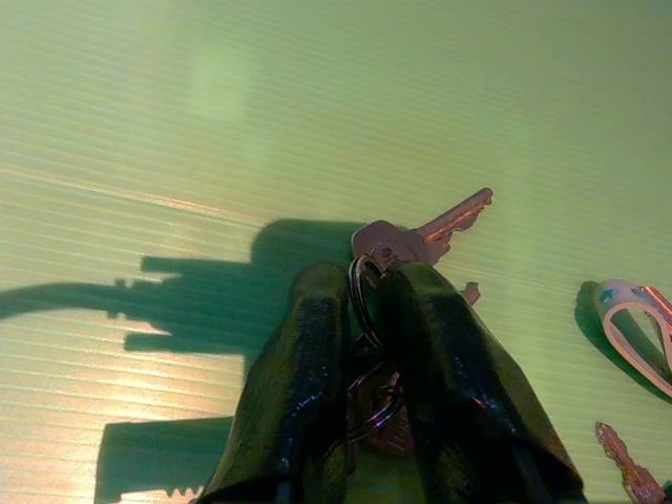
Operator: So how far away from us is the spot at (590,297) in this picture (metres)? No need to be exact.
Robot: Approximately 0.12 metres.
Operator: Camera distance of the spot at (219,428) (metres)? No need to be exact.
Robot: Around 0.09 metres.
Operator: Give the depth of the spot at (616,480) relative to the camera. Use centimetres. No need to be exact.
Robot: Close to 11 centimetres.
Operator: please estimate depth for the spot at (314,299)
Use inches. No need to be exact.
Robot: That's 4 inches.
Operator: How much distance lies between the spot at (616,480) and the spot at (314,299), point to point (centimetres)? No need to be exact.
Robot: roughly 9 centimetres
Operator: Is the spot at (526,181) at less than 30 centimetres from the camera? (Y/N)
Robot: Y
